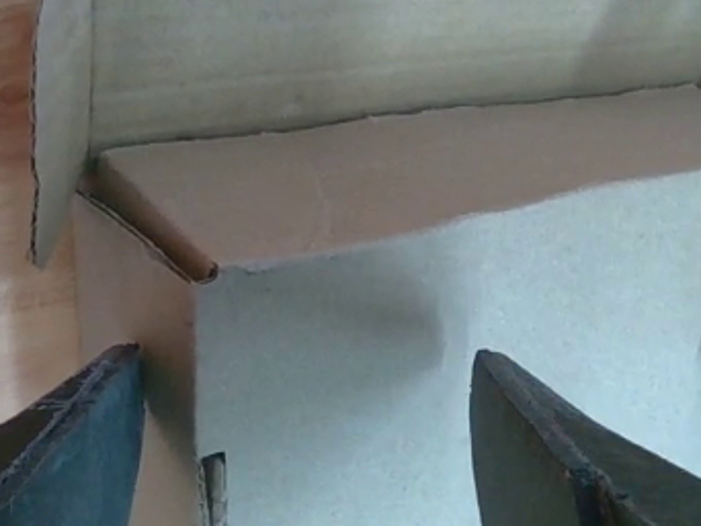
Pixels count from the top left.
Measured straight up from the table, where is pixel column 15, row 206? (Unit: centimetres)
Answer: 0.0 centimeters
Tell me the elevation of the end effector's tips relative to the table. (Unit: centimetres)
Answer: 4.6 centimeters
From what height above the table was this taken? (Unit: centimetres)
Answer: 15.8 centimeters
